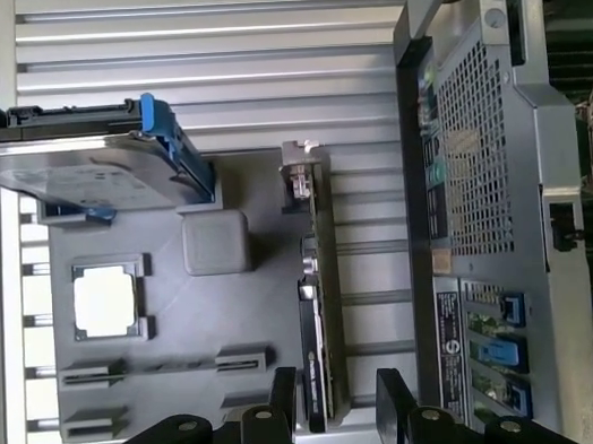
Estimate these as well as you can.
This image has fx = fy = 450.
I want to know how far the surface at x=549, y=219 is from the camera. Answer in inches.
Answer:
Approx. 7.0 in.
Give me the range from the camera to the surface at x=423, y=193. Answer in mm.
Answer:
Approx. 329 mm.
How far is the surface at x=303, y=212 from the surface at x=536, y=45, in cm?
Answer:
Approx. 18.9 cm.
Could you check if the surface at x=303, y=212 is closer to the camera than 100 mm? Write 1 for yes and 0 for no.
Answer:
0
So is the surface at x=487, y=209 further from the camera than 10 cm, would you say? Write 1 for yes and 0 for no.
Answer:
1
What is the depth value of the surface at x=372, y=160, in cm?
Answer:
Approx. 35.3 cm.
